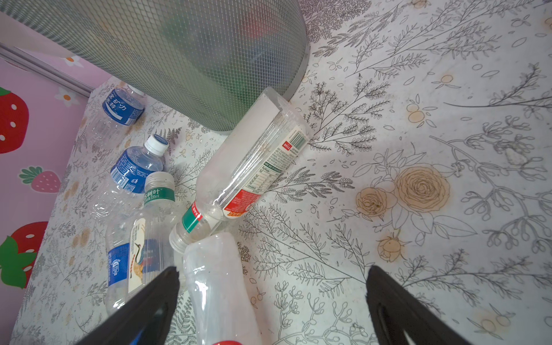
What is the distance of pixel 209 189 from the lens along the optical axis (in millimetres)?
205

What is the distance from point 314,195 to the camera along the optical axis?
21.2 centimetres

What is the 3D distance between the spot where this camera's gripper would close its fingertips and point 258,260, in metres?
0.137

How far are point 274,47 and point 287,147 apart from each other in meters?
0.103

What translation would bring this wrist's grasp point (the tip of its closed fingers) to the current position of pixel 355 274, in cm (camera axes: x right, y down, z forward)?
(7.6, 3.9, 8.0)

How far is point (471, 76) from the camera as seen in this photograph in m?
0.176

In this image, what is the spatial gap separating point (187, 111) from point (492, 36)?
1.010ft

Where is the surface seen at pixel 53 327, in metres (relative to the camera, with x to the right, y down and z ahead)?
(-0.436, 0.296, 0.383)

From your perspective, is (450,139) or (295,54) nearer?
(450,139)

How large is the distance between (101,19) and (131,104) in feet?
1.200

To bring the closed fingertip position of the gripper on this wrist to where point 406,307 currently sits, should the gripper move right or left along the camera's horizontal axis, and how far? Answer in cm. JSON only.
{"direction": "right", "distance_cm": 4.8}

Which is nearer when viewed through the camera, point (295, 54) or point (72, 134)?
point (295, 54)

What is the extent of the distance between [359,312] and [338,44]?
282mm

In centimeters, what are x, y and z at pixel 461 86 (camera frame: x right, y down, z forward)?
(17.3, -7.0, 17.7)

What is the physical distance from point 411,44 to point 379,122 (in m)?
0.090

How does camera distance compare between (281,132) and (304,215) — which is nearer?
(281,132)

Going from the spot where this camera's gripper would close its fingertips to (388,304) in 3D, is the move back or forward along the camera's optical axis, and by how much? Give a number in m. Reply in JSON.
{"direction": "back", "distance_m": 0.017}

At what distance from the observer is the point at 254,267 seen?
0.222 m

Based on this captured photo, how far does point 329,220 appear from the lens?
0.649 feet

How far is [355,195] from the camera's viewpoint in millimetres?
193

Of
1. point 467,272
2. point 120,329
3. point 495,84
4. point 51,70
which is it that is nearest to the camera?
point 120,329

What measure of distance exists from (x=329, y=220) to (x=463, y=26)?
0.224 metres

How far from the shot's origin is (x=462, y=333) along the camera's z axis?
13.6 centimetres

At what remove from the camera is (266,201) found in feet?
0.781

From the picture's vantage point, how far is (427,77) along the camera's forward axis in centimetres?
19.3

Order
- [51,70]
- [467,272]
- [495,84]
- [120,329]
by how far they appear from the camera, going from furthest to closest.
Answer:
1. [51,70]
2. [495,84]
3. [467,272]
4. [120,329]

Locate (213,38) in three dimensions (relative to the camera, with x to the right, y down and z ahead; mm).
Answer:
(-50, -102, 163)
